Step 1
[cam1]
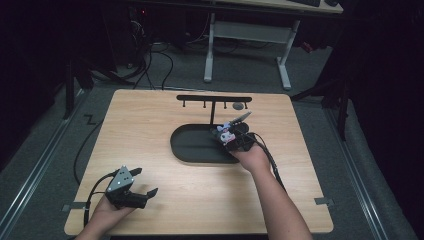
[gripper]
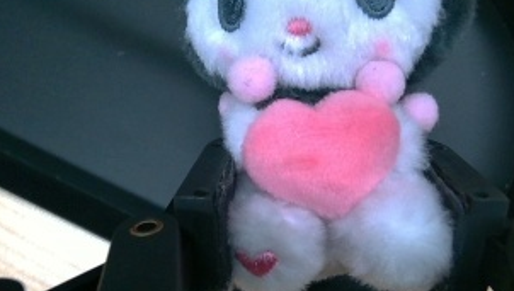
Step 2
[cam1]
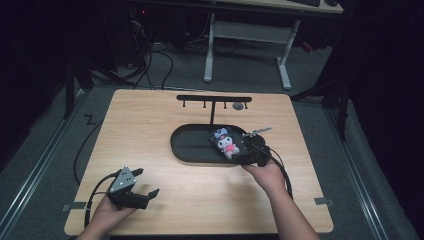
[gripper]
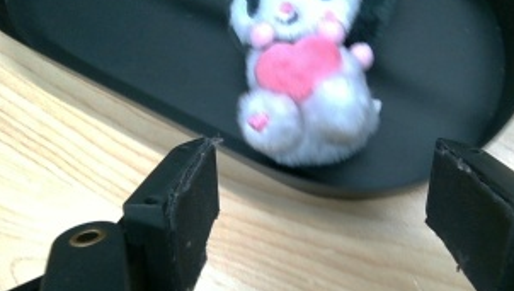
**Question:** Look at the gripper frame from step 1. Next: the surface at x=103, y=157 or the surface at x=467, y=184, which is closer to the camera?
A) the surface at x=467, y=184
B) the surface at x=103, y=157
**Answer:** A)

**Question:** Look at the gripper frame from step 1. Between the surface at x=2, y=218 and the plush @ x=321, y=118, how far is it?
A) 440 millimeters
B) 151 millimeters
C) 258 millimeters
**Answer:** B)

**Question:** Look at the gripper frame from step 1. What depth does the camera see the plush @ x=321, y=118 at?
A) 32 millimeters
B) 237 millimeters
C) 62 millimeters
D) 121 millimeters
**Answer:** C)

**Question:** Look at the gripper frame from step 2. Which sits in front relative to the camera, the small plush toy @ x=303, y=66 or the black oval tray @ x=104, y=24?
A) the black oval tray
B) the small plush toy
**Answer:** B)

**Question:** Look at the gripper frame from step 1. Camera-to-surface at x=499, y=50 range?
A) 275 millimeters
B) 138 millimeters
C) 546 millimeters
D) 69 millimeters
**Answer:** B)

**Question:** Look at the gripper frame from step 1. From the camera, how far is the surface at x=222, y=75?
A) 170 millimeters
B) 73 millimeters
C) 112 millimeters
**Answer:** B)

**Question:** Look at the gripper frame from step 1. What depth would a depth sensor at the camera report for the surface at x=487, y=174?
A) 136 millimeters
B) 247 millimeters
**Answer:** A)

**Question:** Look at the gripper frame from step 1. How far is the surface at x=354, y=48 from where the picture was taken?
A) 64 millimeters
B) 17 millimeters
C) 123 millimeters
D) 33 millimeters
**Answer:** A)

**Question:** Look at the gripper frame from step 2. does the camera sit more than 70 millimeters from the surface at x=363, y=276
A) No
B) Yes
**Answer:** B)

